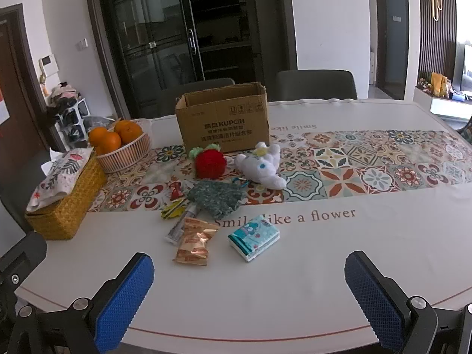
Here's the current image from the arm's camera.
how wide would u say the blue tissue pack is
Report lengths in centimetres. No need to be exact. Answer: 7
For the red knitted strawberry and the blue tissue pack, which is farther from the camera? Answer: red knitted strawberry
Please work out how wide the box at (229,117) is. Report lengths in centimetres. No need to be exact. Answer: 23
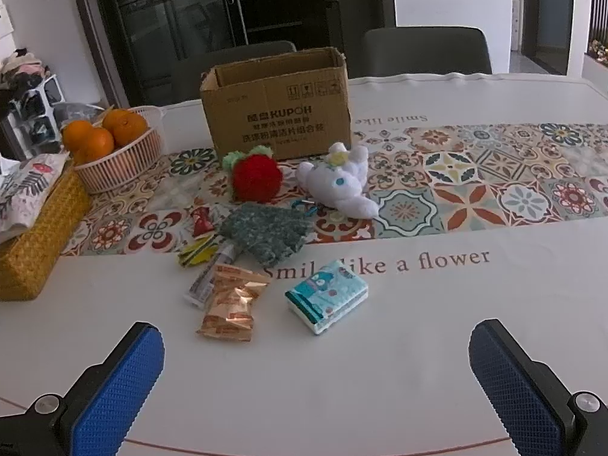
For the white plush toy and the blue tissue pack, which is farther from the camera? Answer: white plush toy
